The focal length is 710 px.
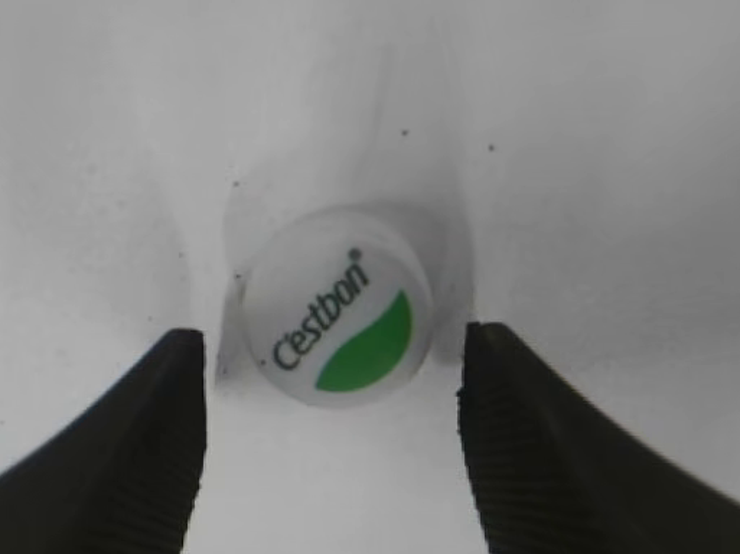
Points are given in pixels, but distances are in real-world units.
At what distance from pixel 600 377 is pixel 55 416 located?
9.5cm

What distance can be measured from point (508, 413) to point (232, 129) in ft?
0.19

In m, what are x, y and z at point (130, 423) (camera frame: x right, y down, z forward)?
(-0.029, 0.018, 0.087)

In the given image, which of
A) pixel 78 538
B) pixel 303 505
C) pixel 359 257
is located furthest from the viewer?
pixel 303 505

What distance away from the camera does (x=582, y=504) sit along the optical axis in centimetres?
7.3

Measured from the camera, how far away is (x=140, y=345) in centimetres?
12.1

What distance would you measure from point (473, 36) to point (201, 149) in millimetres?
45

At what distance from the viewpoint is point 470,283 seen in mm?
118

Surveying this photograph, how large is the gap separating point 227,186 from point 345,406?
3.9cm

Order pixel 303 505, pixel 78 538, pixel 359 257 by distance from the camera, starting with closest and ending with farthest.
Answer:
pixel 78 538, pixel 359 257, pixel 303 505

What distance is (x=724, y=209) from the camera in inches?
4.51

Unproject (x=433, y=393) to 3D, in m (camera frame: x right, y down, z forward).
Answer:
(0.011, 0.020, 0.125)

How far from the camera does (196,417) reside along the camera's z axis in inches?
4.43

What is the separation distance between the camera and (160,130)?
0.357 ft

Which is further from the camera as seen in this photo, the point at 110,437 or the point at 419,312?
the point at 419,312

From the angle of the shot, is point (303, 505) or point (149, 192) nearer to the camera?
point (149, 192)

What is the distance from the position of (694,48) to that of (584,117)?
0.060 feet

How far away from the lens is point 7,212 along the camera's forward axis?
113 millimetres

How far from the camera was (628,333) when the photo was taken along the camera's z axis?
0.12 metres

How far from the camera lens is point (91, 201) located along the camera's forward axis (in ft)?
0.37

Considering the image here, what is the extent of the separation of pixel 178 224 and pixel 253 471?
47 mm

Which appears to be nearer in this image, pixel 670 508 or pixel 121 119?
pixel 670 508

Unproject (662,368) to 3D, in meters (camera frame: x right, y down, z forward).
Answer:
(0.049, 0.015, 0.124)
